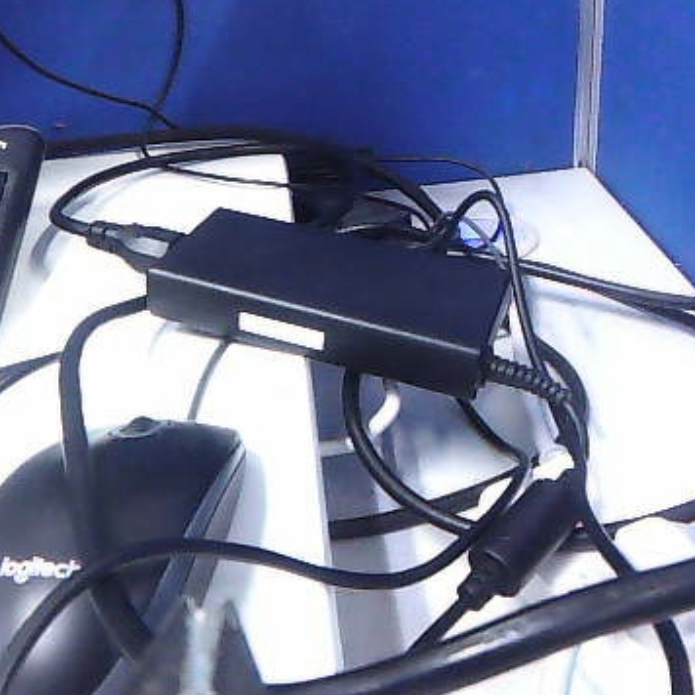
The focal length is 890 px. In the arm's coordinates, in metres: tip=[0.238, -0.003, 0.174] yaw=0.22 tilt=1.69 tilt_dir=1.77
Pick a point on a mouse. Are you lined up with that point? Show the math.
Mouse: pixel (18, 518)
Going straight down, the gripper lands: below the image
Error right in the image: about -0.068 m
Error up in the image: about 0.101 m
Image right, in the arm's axes = (cos(yaw), sin(yaw)) = (cos(0.22), sin(0.22)) = (0.976, 0.218)
Image up, in the arm's axes = (-sin(yaw), cos(yaw)) = (-0.218, 0.976)
Move = error right * image right + error up * image up = -0.068 * (0.976, 0.218) + 0.101 * (-0.218, 0.976) = (-0.088, 0.084) m
New position = tip + move = (0.238, -0.003) + (-0.088, 0.084) = (0.150, 0.081) m
Distance to move = sqrt((-0.088)^2 + 0.084^2) = 0.122 m
Lined up (within 0.02 m)? 0.122 >= 0.02, so no
